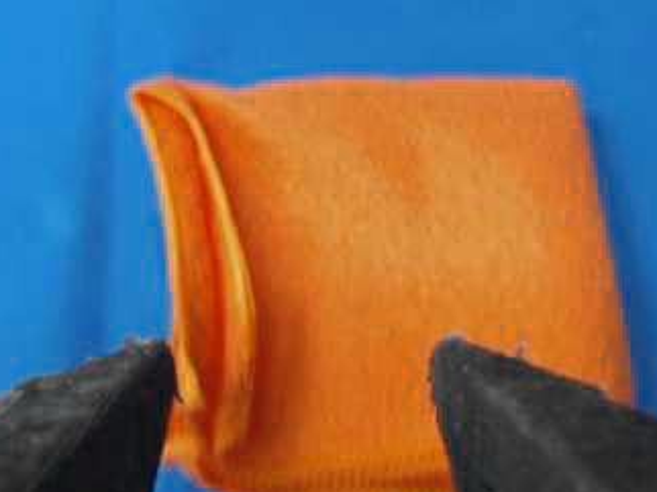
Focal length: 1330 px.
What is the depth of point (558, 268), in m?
0.39
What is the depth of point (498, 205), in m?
0.40
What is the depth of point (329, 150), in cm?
41.7
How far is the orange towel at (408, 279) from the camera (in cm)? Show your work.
Real size ≈ 12.9 cm
Edges: (174, 302), (611, 261)
Size in the image = √((611 − 174)² + (302 − 261)²) = 439 px
Distance = focal length × real size / size in the image = 1330 × 12.9 / 439 = 39.1 cm
